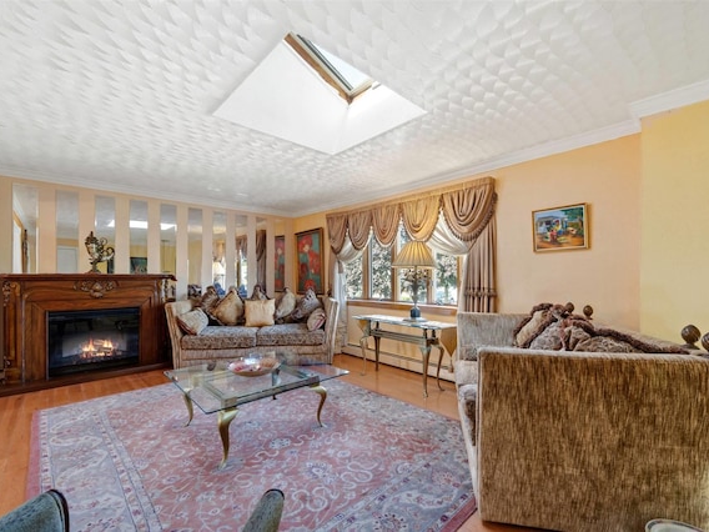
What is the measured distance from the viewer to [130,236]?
4.75m

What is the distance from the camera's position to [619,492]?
137 cm

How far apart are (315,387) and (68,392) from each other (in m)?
2.93

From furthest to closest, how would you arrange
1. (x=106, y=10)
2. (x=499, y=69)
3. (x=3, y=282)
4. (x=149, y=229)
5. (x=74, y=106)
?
(x=149, y=229) → (x=3, y=282) → (x=74, y=106) → (x=499, y=69) → (x=106, y=10)

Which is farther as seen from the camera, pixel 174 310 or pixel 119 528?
pixel 174 310

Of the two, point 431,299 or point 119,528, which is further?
point 431,299

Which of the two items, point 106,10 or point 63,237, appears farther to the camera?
point 63,237

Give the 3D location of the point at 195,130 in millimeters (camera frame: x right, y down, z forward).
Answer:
(-1348, -1157, 2875)

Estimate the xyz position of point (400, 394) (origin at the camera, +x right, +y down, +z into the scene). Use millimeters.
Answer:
(492, 1347, 3413)

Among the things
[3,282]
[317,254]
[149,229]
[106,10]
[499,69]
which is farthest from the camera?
[317,254]

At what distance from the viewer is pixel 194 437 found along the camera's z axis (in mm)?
2556

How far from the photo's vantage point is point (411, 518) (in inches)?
65.1

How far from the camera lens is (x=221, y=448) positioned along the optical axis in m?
2.38

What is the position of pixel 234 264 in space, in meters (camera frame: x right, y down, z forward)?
(-2.01, -0.03, 5.66)

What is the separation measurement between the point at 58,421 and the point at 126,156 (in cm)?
254

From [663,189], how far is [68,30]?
3700 mm

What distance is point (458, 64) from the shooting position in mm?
1886

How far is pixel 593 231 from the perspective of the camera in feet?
8.93

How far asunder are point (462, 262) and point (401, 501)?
2604 millimetres

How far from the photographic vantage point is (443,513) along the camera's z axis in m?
1.68

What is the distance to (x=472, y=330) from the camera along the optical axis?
2982mm

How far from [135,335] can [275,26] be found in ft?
14.5

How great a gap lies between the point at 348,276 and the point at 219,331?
6.82 ft
